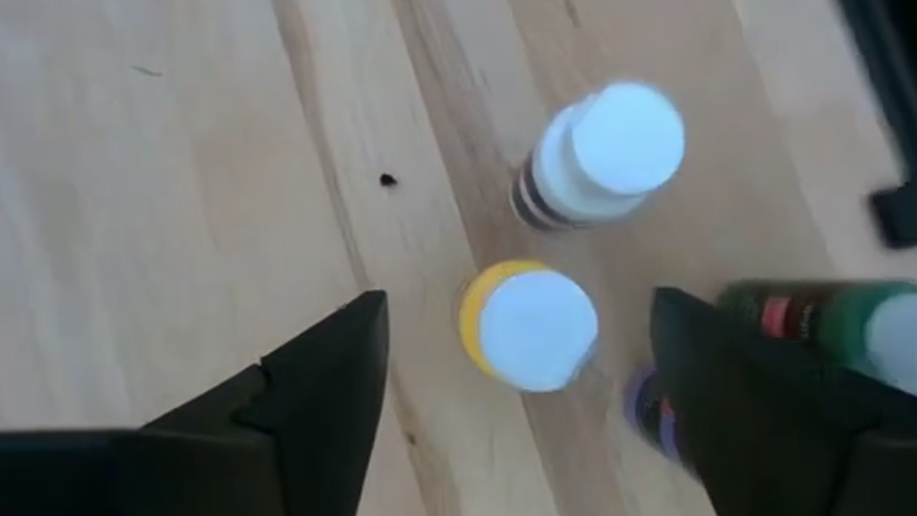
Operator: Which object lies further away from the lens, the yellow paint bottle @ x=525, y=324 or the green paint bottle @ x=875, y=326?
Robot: green paint bottle
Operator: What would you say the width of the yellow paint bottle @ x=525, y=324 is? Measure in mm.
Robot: 27
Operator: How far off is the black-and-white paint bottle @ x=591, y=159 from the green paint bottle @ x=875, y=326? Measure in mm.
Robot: 89
